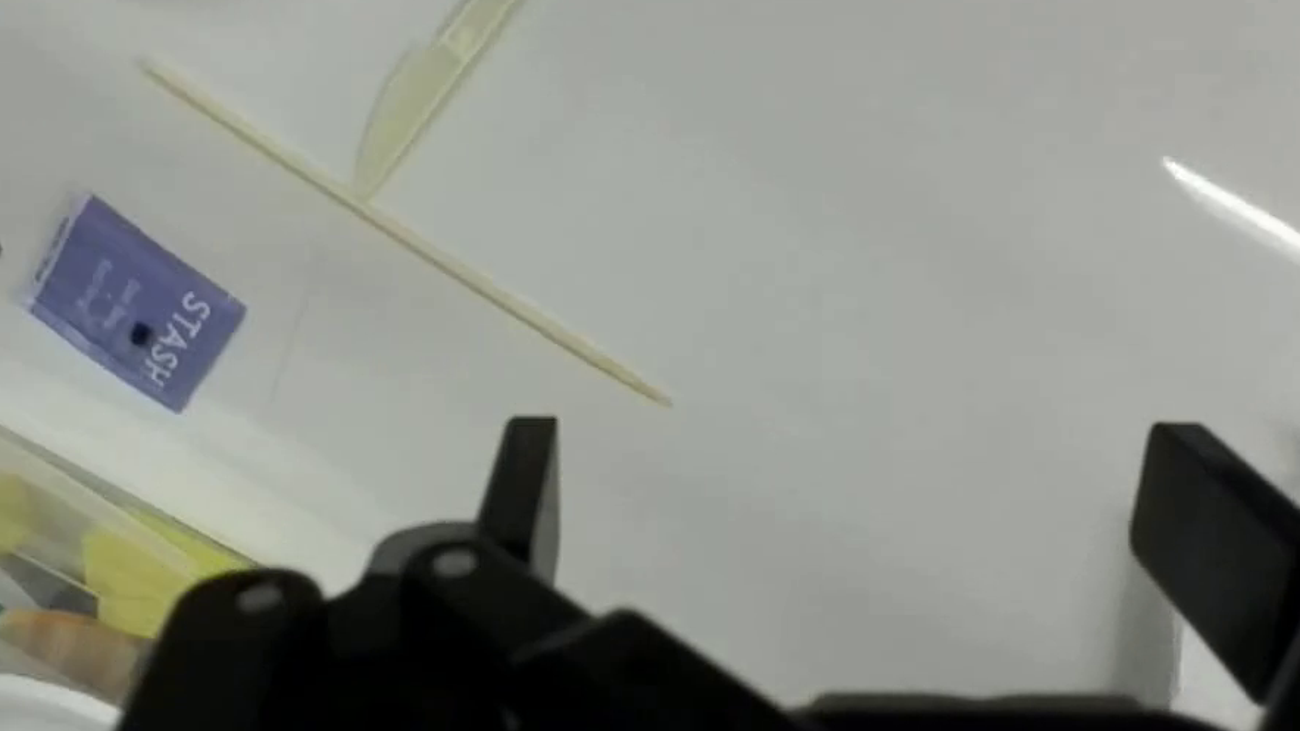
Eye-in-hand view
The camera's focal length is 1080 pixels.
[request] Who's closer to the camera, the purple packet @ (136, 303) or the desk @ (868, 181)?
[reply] the desk
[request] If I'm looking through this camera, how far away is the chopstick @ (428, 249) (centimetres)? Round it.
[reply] roughly 39 centimetres
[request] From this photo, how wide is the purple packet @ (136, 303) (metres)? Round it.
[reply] roughly 0.08 metres
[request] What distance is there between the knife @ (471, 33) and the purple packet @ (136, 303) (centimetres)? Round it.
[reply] roughly 18 centimetres
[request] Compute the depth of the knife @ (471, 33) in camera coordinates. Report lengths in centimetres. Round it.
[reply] roughly 35 centimetres
